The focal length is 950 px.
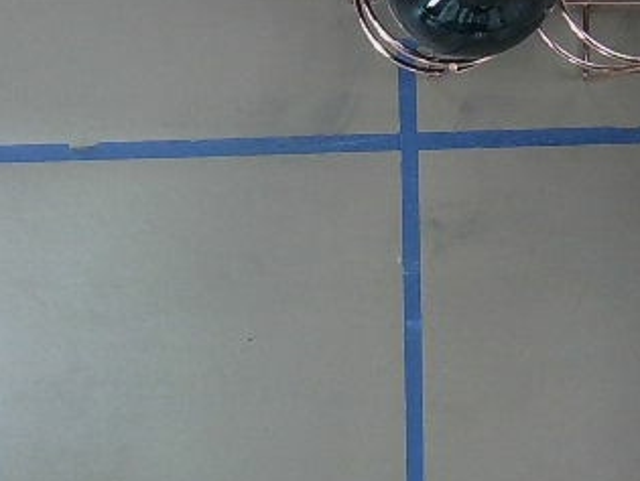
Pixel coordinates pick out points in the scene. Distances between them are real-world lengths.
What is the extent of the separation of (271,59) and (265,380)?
0.595 feet

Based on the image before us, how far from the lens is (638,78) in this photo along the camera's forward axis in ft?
1.710

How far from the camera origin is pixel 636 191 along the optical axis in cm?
52.7

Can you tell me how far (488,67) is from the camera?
0.522 m

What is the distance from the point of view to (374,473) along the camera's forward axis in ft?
1.793

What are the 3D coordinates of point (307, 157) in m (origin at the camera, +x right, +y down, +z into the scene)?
(-0.007, -0.047, 0.529)

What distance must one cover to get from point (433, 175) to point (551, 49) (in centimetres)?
9.6

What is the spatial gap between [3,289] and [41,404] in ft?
0.227

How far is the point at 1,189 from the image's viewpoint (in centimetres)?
53.5

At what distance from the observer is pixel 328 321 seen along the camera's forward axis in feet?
1.766

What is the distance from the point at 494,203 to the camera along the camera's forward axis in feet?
1.737

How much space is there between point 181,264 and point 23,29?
157mm

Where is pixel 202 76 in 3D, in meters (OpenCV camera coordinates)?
(-0.066, -0.092, 0.526)

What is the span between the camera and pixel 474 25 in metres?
0.355

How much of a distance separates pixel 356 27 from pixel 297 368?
0.641 ft

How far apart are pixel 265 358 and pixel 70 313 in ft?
0.369

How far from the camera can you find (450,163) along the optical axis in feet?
1.731

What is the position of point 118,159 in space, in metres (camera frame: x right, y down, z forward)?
(-0.112, -0.046, 0.532)
